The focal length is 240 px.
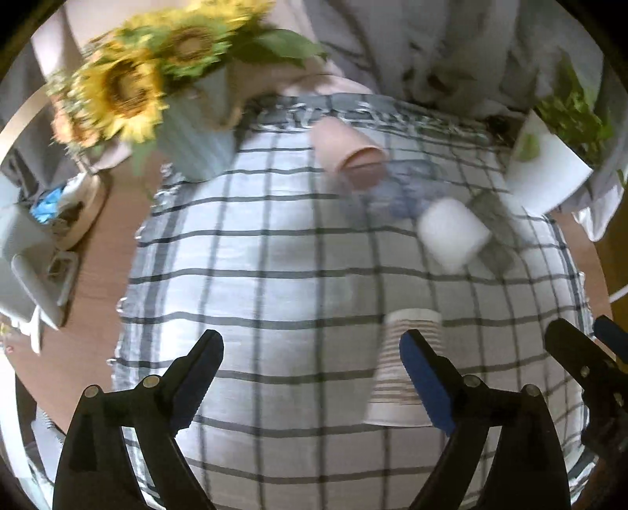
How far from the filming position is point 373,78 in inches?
13.18

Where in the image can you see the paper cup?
(391, 371)

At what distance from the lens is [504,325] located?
0.211 metres

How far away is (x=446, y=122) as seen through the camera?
0.337 metres

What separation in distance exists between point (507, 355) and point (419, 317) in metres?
0.151

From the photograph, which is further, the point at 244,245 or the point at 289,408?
the point at 244,245

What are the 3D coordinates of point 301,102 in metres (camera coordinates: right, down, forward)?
(-0.017, -0.283, 0.346)

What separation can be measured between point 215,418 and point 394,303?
8.41 inches

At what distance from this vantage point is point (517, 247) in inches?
9.98

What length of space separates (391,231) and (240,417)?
0.257m

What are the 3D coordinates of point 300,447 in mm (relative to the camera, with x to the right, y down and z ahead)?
(-10, 166, 177)

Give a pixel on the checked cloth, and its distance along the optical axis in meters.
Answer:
(275,251), 0.263 meters

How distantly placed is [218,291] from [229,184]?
0.158 m

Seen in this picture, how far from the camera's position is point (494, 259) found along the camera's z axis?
0.246 metres

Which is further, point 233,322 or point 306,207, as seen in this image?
point 306,207

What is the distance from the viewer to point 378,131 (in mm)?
348

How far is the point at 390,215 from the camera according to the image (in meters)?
0.232

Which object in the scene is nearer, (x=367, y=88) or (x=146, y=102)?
(x=146, y=102)

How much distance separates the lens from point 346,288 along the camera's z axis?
0.242 m
